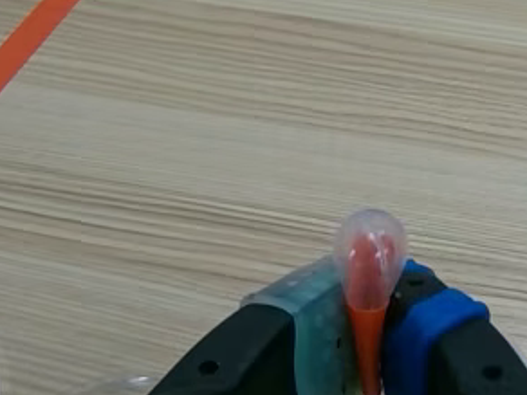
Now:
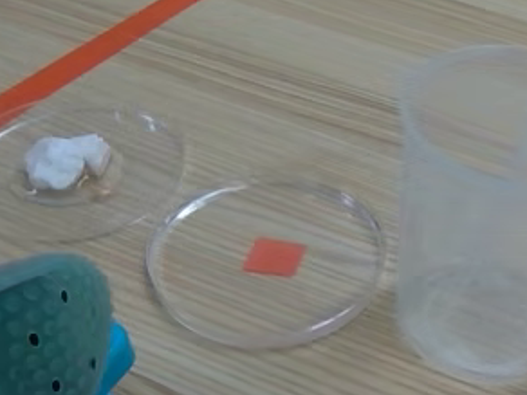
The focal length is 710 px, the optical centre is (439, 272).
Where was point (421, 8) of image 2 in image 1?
[276, 42]
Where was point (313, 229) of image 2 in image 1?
out of view
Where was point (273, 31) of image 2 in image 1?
[93, 127]
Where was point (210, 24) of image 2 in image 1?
[12, 134]
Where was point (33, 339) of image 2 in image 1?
on the gripper
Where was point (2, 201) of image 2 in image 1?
out of view
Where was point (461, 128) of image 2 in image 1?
out of view
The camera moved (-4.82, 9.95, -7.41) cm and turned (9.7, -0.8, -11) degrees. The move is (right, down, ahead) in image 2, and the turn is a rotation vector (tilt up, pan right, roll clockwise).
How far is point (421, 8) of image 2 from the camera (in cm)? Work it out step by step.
Same point in image 1: (276, 42)
Lens distortion: small
Without the rotation = (276, 42) rotated by (-9.7, 0.8, 11) degrees = (326, 144)
Disparity in y = 144 - 8 = 136 px
Pixels from centre = 144 - 272 = -128 px
Depth = (focal length · move down - pixels from centre · move ahead) / disparity = (710 · 9.95 - (-128) · (-7.41)) / 136 = (7064.5 - 948.48) / 136 = 6116.02 / 136 = 45.0 cm
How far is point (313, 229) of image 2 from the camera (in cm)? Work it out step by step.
Same point in image 1: out of view, so can't triangulate
Depth ≈ 29.8 cm
